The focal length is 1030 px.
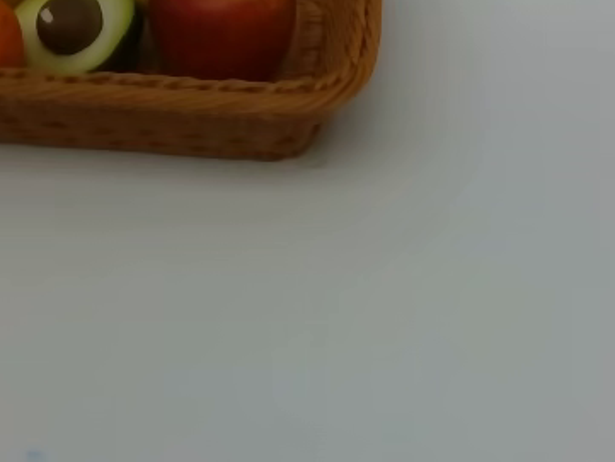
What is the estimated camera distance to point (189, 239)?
0.531m

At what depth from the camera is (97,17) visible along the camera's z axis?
0.578 metres

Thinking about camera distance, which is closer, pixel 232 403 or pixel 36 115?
pixel 232 403

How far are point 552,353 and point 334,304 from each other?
0.105 metres

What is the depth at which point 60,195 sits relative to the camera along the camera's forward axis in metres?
0.549

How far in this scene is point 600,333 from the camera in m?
0.502

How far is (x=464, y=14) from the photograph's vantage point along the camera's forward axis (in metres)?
0.680

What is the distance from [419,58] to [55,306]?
0.281 meters

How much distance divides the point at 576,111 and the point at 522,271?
0.136m

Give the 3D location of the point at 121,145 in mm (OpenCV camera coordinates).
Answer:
(-102, -47, 571)

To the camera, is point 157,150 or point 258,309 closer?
point 258,309

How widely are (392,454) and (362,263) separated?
11.1cm

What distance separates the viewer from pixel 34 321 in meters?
0.489

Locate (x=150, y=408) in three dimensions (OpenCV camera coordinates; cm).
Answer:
(-7.0, 7.9, 45.9)

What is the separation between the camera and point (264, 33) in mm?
563

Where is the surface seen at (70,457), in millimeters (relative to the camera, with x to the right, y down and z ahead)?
(-101, 97, 439)

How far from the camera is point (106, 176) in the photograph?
560 mm

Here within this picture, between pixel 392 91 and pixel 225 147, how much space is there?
11.6 centimetres

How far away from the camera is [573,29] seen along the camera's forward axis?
67.3cm

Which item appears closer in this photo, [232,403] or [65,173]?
[232,403]

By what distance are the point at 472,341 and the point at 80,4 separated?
0.928 feet
